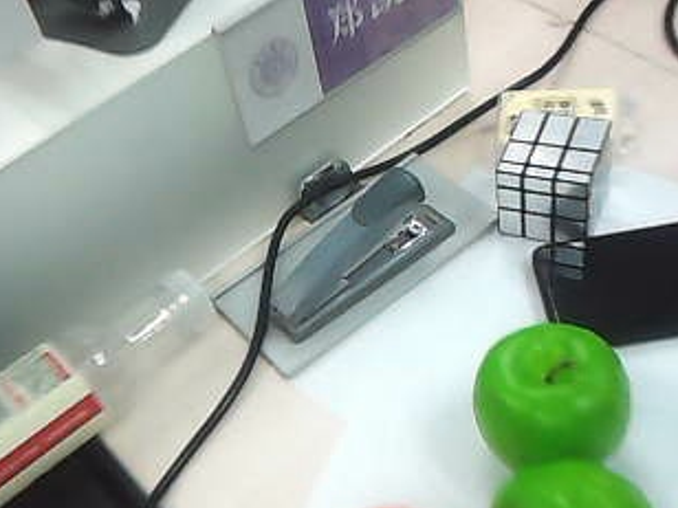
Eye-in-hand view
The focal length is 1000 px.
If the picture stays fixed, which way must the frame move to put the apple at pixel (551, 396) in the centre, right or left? right
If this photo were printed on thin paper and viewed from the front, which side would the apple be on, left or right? right
